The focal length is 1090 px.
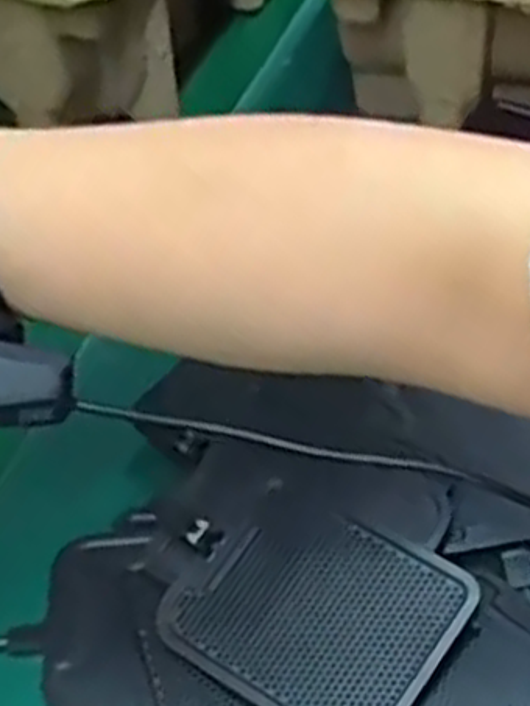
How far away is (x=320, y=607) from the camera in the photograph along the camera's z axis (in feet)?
1.27

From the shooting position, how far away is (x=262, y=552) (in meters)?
0.40

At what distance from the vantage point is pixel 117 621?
40.2 centimetres

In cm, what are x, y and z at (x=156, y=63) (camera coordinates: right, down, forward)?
(-5.6, -15.2, 62.2)

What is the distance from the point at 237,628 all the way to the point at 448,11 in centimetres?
29.5

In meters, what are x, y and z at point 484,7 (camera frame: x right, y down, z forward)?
(0.099, -0.153, 0.510)

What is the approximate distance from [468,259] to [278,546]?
0.505 feet

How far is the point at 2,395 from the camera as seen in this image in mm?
344

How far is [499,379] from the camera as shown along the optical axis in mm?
314

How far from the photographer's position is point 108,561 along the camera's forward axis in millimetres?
423

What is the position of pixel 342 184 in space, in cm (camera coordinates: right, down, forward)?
(2.1, -4.4, 30.3)

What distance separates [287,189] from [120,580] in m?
0.18

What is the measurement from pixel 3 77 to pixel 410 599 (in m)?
0.36

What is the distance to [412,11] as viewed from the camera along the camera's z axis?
519 millimetres

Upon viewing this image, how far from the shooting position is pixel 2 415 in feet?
1.15

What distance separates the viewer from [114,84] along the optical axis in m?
0.62
